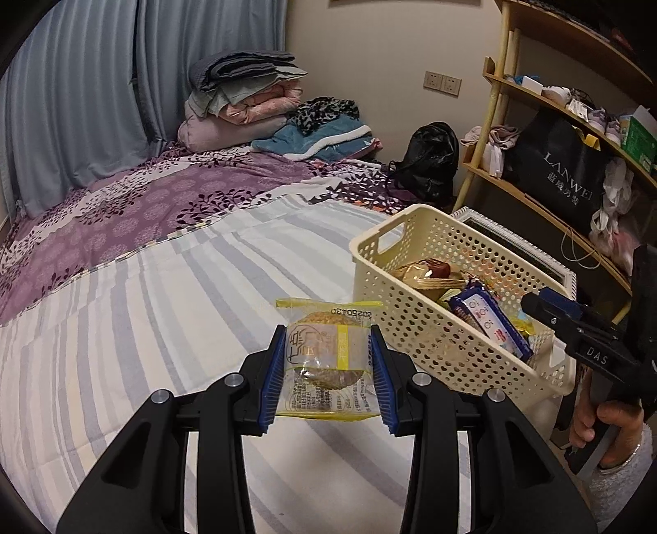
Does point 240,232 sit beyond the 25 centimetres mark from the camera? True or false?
true

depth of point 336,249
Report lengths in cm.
It's about 43.5 centimetres away.

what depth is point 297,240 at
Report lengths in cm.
It's about 45.8 centimetres away.

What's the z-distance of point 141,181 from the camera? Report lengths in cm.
Estimated at 82.9 centimetres.

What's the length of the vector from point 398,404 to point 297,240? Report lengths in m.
Close to 0.408 metres.

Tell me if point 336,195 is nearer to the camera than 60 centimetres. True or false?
false

